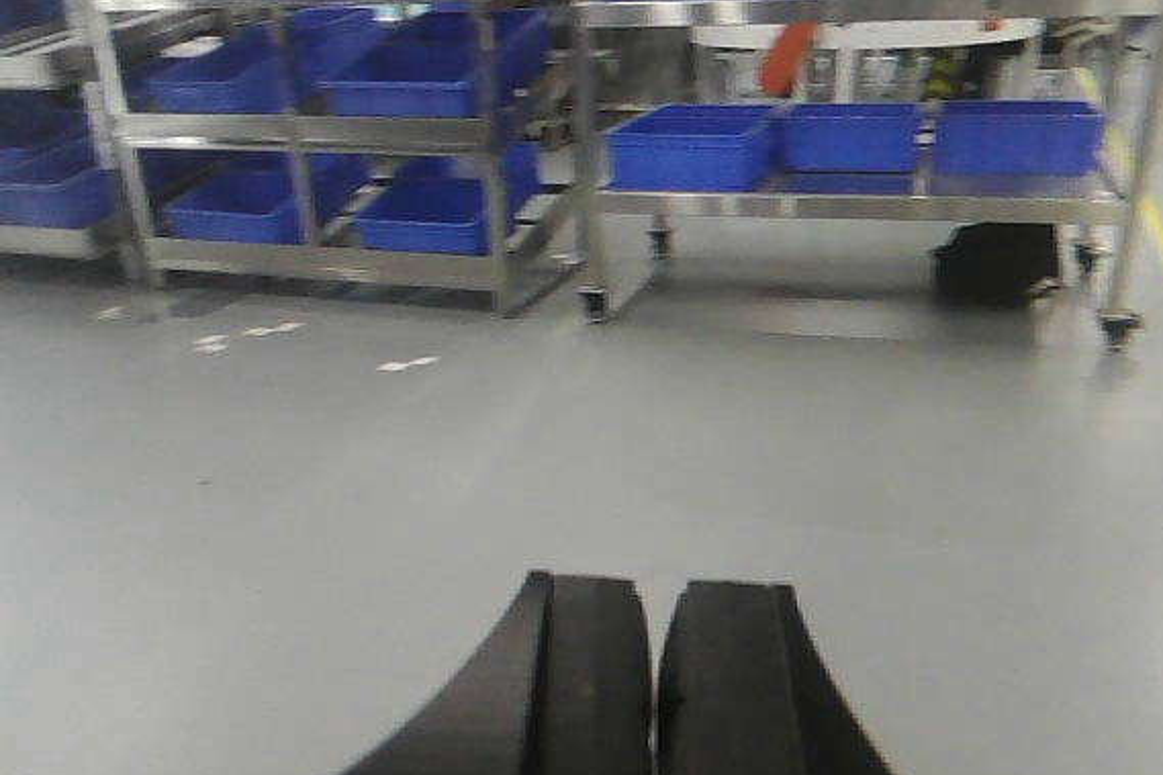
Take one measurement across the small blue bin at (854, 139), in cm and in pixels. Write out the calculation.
True size: about 37.6 cm
Opposite edges: (781, 139), (914, 139)
Apparent size = 914 - 781 = 133 px
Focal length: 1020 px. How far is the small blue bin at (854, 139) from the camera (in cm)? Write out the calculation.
Distance = focal length * true size / apparent size = 1020 * 37.6 / 133 = 288.4 cm
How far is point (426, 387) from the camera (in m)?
2.562
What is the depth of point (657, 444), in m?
2.229
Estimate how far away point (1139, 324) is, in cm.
260.4
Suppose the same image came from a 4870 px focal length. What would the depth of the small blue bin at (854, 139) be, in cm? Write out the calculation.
Distance = focal length * true size / apparent size = 4870 * 37.6 / 133 = 1376.8 cm
